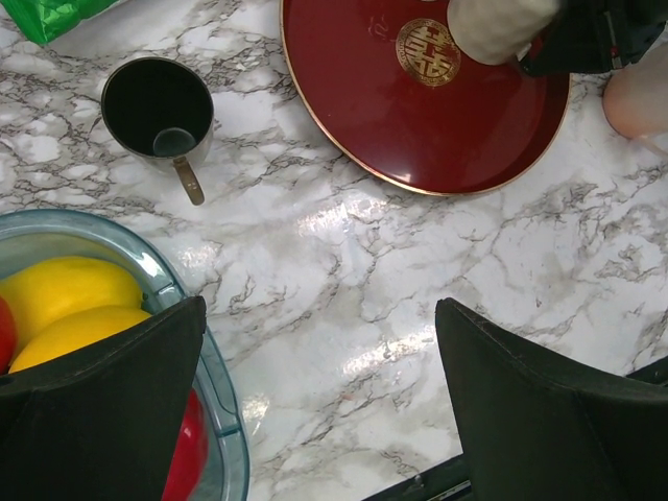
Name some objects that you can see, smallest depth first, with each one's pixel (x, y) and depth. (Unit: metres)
1. yellow lemon: [73, 332], 0.227 m
2. red fruit: [7, 329], 0.235 m
3. clear plastic bowl: [27, 238], 0.241 m
4. red fruit: [189, 460], 0.256 m
5. yellow lemon: [38, 295], 0.258 m
6. dark metallic mug: [159, 110], 0.305 m
7. red round tray: [387, 81], 0.390 m

